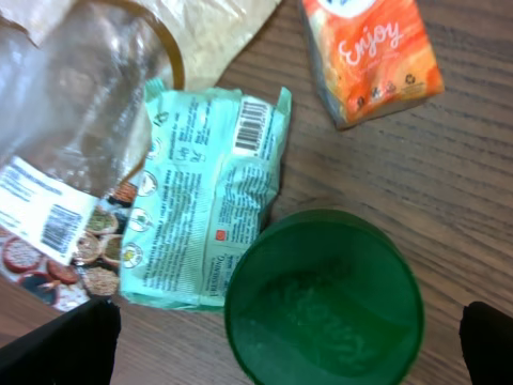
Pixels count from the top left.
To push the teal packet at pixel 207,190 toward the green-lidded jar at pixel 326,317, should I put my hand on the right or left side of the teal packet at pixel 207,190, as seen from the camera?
left
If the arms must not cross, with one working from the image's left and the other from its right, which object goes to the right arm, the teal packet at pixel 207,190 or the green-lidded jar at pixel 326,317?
the green-lidded jar
